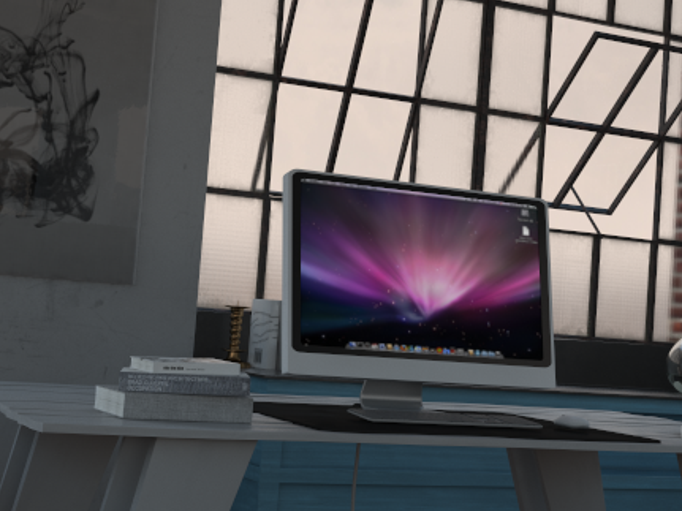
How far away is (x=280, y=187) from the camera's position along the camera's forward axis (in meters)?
5.46

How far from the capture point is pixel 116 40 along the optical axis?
183 inches

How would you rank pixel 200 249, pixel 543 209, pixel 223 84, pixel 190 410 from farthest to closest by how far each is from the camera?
pixel 223 84, pixel 200 249, pixel 543 209, pixel 190 410

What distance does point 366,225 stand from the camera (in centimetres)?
330

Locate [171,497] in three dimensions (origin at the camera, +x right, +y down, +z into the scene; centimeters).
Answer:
(-32, 46, 265)

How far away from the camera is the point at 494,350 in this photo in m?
3.38

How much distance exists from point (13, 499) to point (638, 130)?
351 cm

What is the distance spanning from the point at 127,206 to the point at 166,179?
0.57 ft

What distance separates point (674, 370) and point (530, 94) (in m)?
1.27

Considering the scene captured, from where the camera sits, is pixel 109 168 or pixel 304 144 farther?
pixel 304 144

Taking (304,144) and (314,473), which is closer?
(314,473)

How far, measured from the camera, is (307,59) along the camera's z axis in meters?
5.31

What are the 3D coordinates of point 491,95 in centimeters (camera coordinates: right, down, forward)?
(61, -65, 572)

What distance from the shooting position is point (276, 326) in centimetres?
484

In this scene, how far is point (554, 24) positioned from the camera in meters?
36.3

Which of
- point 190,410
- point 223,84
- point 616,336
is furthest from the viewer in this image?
point 616,336

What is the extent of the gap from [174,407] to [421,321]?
77cm

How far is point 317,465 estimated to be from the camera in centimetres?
454

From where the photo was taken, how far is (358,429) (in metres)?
2.81

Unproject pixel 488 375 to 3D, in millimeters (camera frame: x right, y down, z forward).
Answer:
(351, 287, 3365)

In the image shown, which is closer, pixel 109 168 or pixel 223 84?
pixel 109 168

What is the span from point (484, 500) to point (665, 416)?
972mm

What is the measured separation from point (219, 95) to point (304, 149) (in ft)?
1.45
